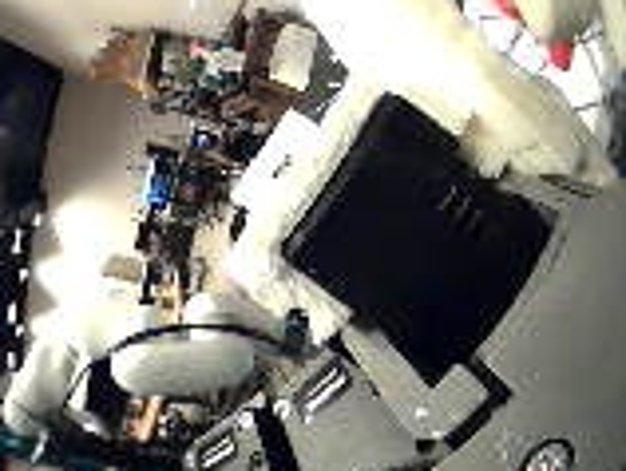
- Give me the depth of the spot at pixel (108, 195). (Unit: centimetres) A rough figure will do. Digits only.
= 477
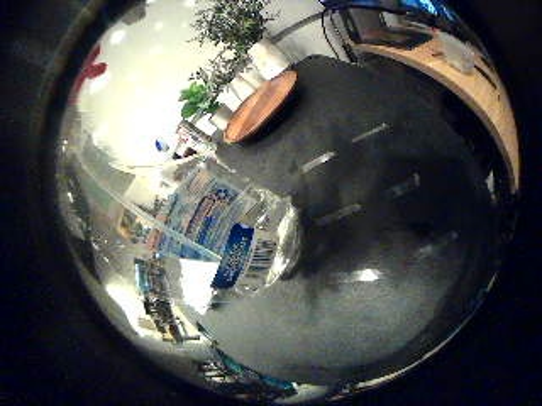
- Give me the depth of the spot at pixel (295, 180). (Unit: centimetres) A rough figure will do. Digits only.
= 17
